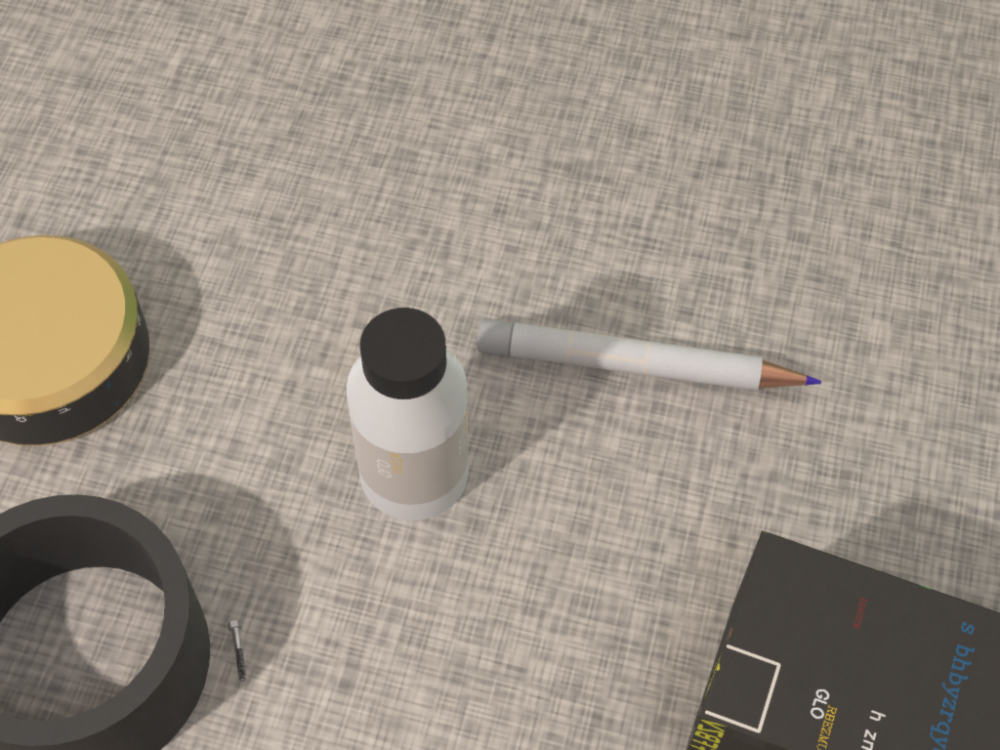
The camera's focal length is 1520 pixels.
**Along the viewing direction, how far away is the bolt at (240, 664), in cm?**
57.0

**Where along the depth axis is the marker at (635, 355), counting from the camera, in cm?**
62.8

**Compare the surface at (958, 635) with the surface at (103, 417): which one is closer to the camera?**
surface at (958, 635)

